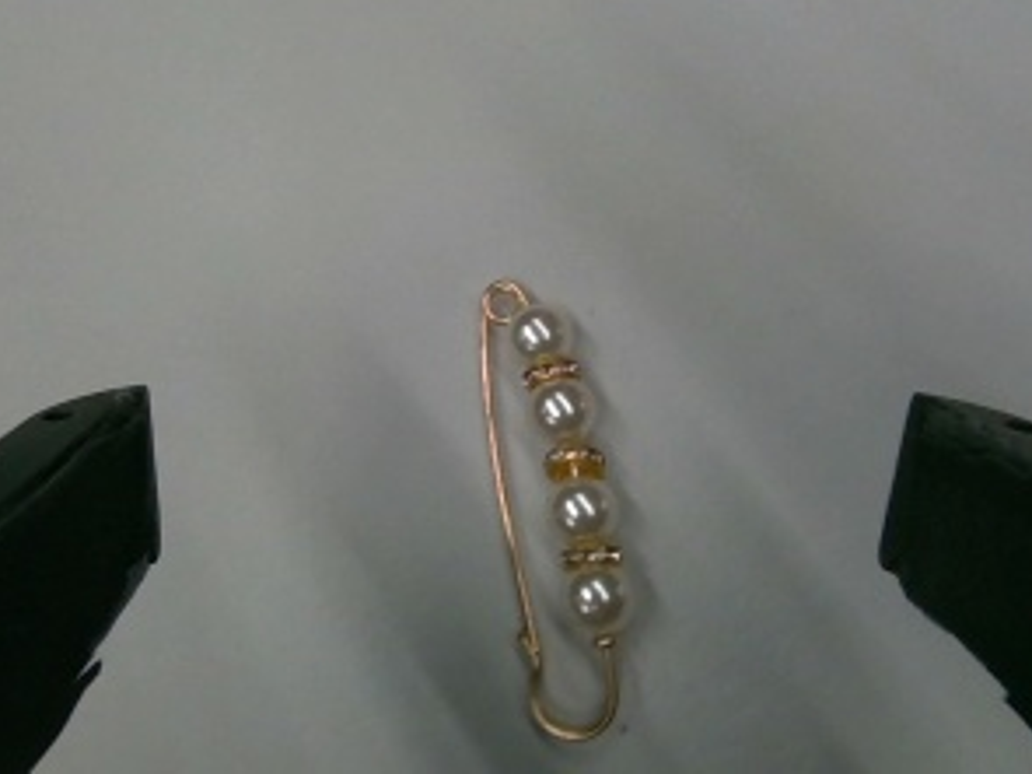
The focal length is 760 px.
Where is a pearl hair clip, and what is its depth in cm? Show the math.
Location: (536, 327)
Edges: (502, 517), (613, 499)
Apparent size = sqrt((613 - 502)**2 + (517 - 499)**2) = 112 px
Physical size ~ 1.9 cm
Depth = focal length * physical size / apparent size = 760 * 1.9 / 112 = 12.9 cm
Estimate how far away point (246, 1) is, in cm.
17.5
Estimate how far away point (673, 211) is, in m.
0.140
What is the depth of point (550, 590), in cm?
12.6
